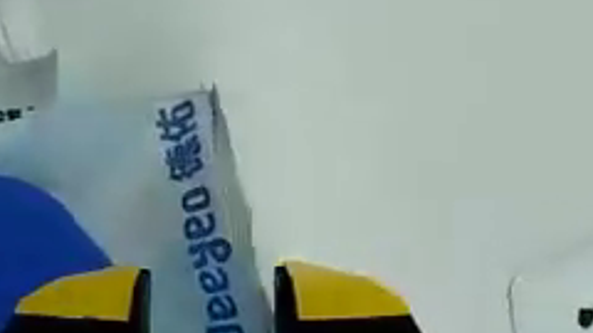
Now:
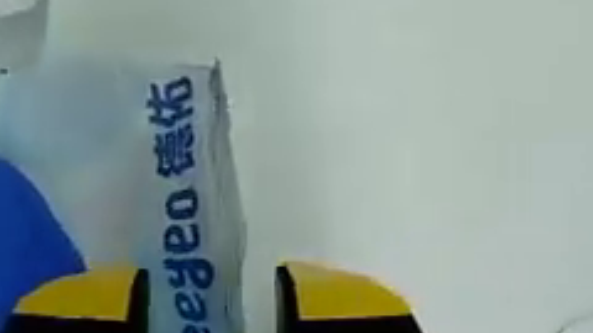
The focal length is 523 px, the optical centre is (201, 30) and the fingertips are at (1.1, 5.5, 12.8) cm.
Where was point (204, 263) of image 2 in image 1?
[222, 241]
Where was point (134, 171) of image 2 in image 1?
[149, 181]
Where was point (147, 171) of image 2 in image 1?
[161, 179]
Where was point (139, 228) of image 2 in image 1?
[158, 226]
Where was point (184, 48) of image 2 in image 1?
[182, 76]
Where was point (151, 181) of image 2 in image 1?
[166, 186]
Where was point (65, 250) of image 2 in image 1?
[92, 253]
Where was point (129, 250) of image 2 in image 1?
[151, 246]
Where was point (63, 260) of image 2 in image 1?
[93, 262]
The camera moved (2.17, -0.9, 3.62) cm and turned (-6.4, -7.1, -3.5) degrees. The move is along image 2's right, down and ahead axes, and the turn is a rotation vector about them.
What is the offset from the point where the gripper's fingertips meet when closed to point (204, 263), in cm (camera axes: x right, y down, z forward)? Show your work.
Match in image 1: (222, 241)
Lens distortion: large, but it has little effect on this depth
Without the rotation = (222, 241) rotated by (6.4, 7.1, 3.5) degrees = (275, 180)
Shift in y = 180 − 263 = -83 px
Pixels from centre = 180 − 30 = 150 px
Depth = (focal length × move down − pixels from centre × move ahead) ÷ shift = (523 × (-0.9) − 150 × 3.62) ÷ (-83) = (-470.7 − 543) ÷ (-83) = -1013.7 ÷ (-83) = 12.2 cm
Right of the camera ≈ 0.1 cm
Down from the camera ≈ 5.9 cm
From the fingertips = (right, down, depth) − fingertips = (0.1, 5.9, 12.2) − (1.1, 5.5, 12.8) = (-1.0, 0.4, -0.6) cm
Between the fingers? yes
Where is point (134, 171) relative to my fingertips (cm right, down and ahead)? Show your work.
Match in image 1: (149, 181)
Lens distortion: small
Without the rotation = (149, 181) rotated by (6.4, 7.1, 3.5) degrees = (207, 117)
Shift in x = 207 − 134 = 73 px
Pixels from centre = 207 − 201 = 6 px
Depth = (focal length × move right − pixels from centre × move ahead) ÷ shift = (523 × 2.17 − 6 × 3.62) ÷ 73 = (1134.91 − 21.72) ÷ 73 = 1113.19 ÷ 73 = 15.2 cm
Right of the camera = (x − centre x) × depth ÷ focal length = (134 − 201) × 15.2 ÷ 523 = -1.9 cm
Down from the camera = (y − centre y) × depth ÷ focal length = (171 − 30) × 15.2 ÷ 523 = 4.1 cm
From the fingertips = (right, down, depth) − fingertips = (-1.9, 4.1, 15.2) − (1.1, 5.5, 12.8) = (-3.0, -1.4, 2.4) cm
Between the fingers? no
